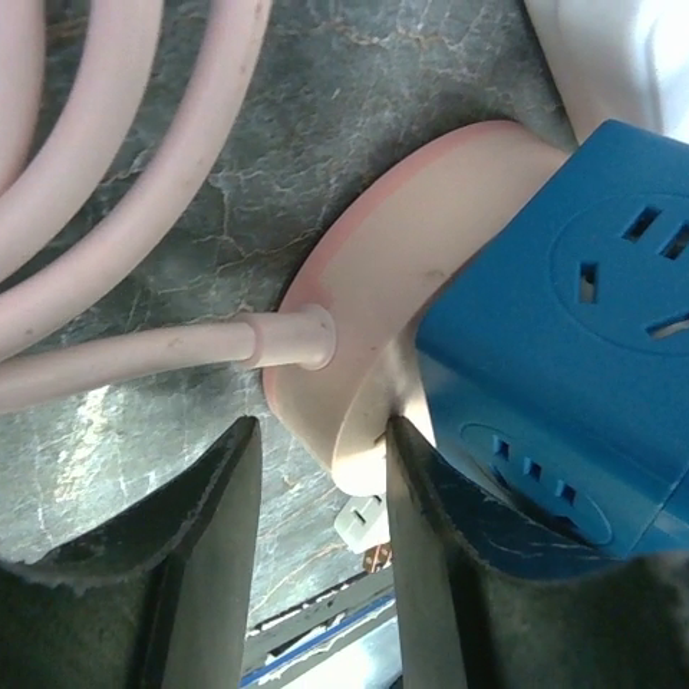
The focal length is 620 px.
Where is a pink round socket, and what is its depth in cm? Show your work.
Pixel: (450, 194)
Edges: (314, 454), (475, 125)
Span in pixels = √((475 − 314)² + (454 − 125)²) = 366 px
Real span ≈ 8.0 cm
Distance from the camera = focal length × real span ÷ span in pixels = 620 × 8.0 ÷ 366 = 13.6 cm
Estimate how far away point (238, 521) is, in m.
0.112
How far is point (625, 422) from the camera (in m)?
0.086
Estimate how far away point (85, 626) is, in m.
0.049
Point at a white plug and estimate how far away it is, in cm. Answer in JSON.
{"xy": [361, 523], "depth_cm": 25.5}
